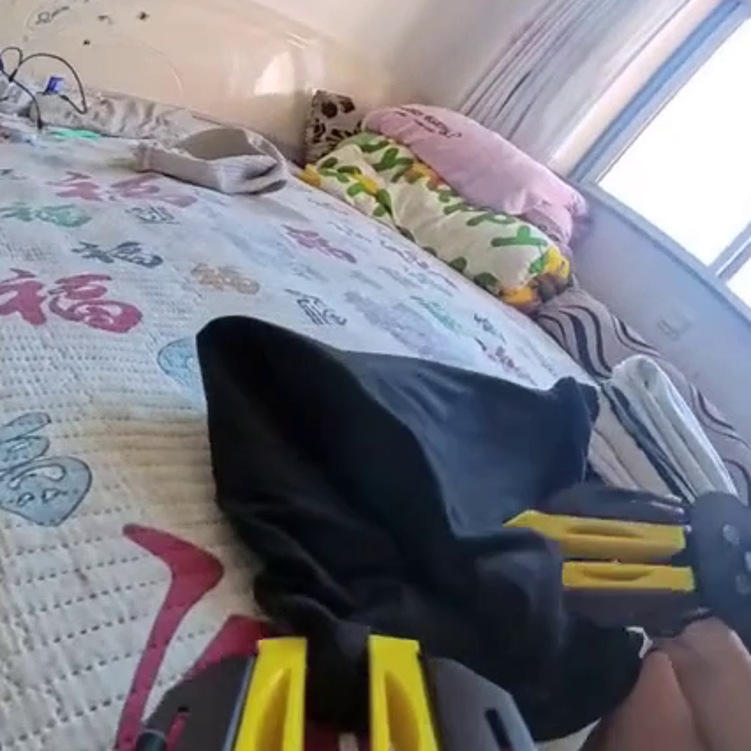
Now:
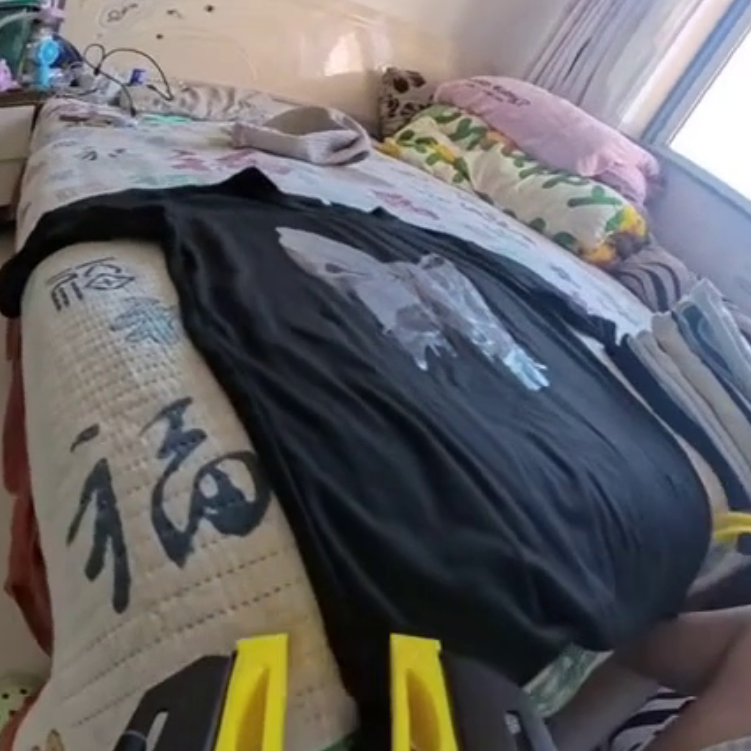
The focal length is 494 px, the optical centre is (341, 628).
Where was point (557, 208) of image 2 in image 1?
[480, 248]
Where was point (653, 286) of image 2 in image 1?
[573, 330]
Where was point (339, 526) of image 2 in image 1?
out of view
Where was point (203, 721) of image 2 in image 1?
on the gripper
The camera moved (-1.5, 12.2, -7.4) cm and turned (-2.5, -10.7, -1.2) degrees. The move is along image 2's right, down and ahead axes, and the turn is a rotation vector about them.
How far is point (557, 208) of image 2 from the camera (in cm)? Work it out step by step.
In image 1: (480, 248)
Lens distortion: too large to triangulate
Depth by eye ≈ 121.0 cm
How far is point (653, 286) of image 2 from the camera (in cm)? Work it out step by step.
In image 1: (573, 330)
Lens distortion: too large to triangulate
Depth by eye ≈ 129.1 cm
